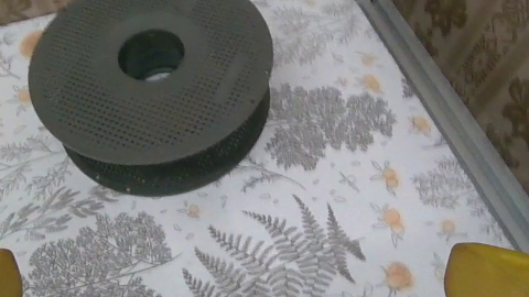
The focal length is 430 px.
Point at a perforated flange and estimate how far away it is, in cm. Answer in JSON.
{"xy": [150, 70], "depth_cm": 39.6}
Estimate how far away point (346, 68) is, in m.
0.418
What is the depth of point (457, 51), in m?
0.432
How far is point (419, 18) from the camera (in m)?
0.485
